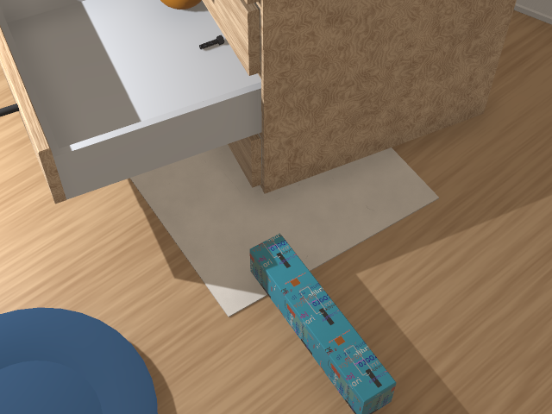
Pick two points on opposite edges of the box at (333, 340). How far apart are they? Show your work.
Physical span: about 20.6 cm
Edge pixels: (261, 242), (382, 406)
Span in the image = sqrt((382 - 261)^2 + (406 - 242)^2) = 204 px
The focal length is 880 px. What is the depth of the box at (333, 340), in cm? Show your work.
Depth = focal length * physical span / span in the image = 880 * 20.6 / 204 = 88.9 cm
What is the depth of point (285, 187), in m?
1.01
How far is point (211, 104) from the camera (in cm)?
87.0
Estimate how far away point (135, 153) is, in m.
0.88
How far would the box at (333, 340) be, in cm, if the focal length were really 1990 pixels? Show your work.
Depth = focal length * physical span / span in the image = 1990 * 20.6 / 204 = 201.0 cm
